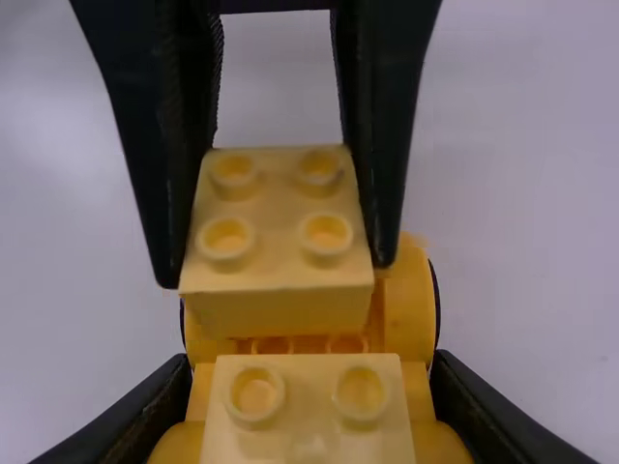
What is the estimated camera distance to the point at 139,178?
6.1 cm

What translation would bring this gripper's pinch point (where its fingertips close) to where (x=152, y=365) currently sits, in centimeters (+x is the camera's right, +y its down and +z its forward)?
(-4.6, 0.2, 1.2)

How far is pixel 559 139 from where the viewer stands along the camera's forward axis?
0.16 metres

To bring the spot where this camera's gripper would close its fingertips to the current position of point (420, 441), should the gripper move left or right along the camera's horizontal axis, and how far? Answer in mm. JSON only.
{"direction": "right", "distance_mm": 18}

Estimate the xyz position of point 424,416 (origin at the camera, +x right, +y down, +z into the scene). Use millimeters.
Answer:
(22, 34, 72)

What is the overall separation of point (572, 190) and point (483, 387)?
103 mm

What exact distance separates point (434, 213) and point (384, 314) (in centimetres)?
6.8

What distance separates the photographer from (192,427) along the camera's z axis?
0.07 metres

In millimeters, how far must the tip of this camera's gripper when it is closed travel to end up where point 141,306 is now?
60

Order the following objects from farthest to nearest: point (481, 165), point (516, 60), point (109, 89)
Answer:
point (516, 60) > point (481, 165) > point (109, 89)

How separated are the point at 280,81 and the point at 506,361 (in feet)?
0.55

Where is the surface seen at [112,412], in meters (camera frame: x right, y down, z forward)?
(-0.034, 0.031, 0.065)

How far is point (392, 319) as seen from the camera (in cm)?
8.0

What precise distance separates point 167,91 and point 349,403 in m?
0.06

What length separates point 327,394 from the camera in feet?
0.20

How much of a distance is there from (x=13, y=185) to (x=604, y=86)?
0.899ft

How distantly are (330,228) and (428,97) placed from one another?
0.14m

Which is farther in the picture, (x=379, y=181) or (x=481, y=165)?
(x=481, y=165)

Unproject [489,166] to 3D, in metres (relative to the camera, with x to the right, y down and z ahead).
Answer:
(0.071, -0.028, 0.150)

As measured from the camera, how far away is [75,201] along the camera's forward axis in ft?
0.50

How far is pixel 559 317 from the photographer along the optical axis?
108mm

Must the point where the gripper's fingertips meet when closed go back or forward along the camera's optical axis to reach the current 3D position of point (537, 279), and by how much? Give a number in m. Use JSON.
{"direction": "forward", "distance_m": 0.022}

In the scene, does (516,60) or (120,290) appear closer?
(120,290)

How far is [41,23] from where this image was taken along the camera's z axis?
27.2cm

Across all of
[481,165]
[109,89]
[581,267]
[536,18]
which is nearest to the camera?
[109,89]

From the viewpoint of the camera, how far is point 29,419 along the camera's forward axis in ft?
0.33

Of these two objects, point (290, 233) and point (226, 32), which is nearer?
point (290, 233)
